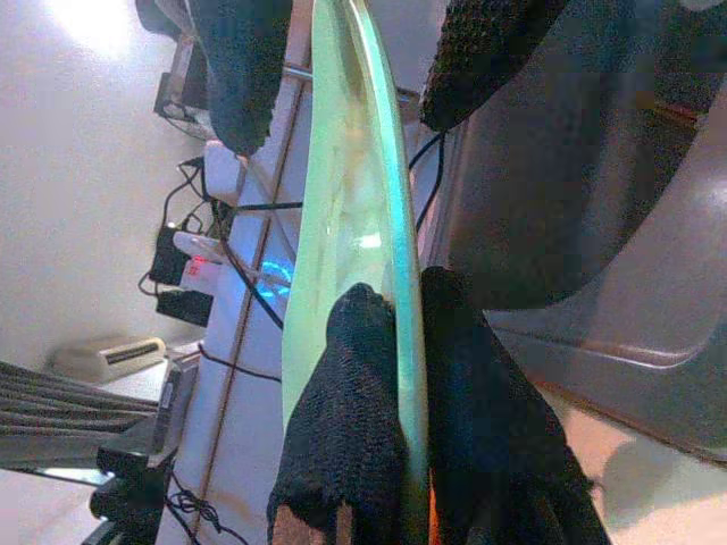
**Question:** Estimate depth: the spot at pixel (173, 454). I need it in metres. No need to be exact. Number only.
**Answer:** 0.55

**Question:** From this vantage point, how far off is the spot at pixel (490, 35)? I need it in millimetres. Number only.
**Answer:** 93

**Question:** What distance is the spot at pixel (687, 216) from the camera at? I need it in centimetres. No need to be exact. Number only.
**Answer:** 16

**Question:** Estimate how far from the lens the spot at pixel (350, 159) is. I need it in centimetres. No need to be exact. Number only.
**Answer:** 16

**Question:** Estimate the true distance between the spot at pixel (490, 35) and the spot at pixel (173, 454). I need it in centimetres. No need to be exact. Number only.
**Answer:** 59

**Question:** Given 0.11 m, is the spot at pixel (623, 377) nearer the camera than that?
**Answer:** No.

